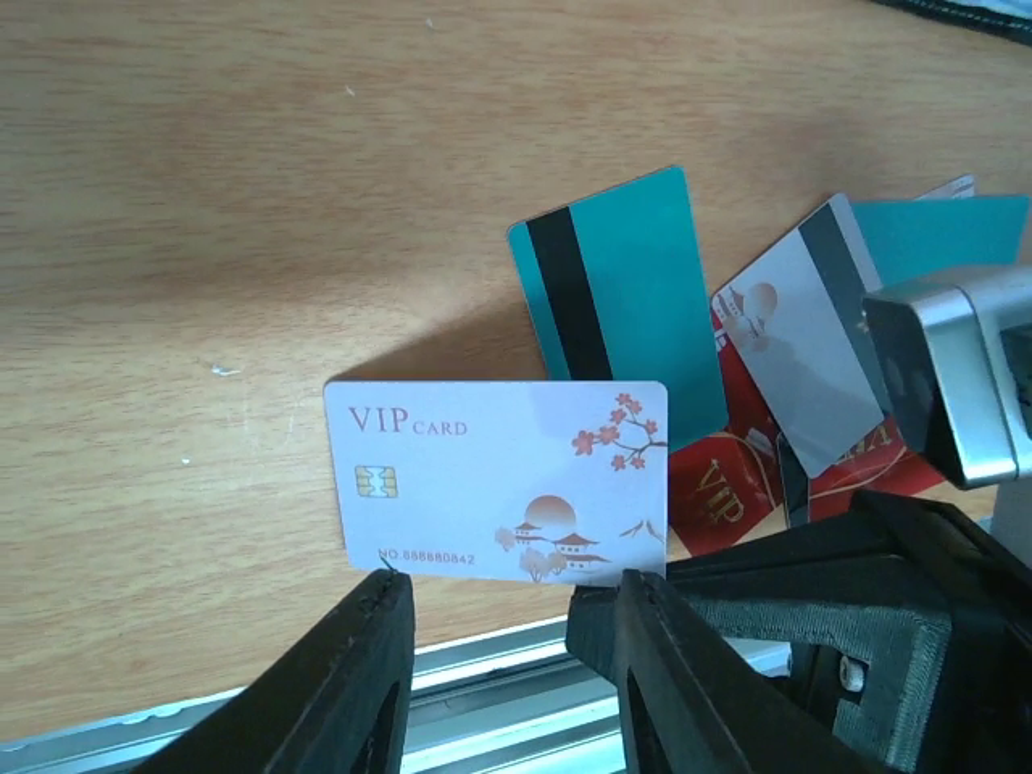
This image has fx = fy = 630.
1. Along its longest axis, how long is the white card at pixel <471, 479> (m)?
0.085 metres
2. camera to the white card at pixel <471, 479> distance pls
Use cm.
15.6 centimetres
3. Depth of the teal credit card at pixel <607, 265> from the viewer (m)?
0.175 metres
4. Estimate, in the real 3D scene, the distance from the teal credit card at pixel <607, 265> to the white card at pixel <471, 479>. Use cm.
7.0 centimetres
